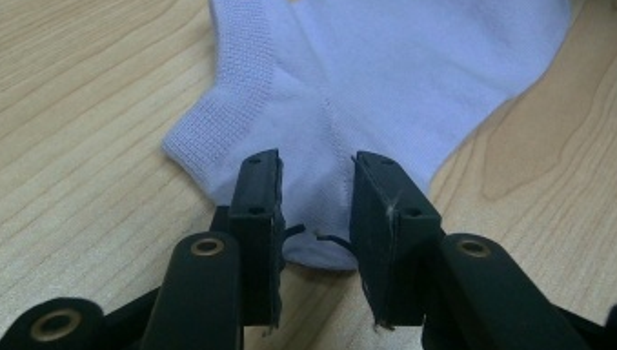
Input: how about point (190, 185), is it farther than 9.6 inches from the camera
(Y/N)
Output: N
Input: i need the depth for the flat sock at pixel (404, 55)
In inches, please.
Output: ~5.8 inches
Input: Point (190, 185) from the flat sock at pixel (404, 55), distance? In inches, please.
Output: ~3.5 inches
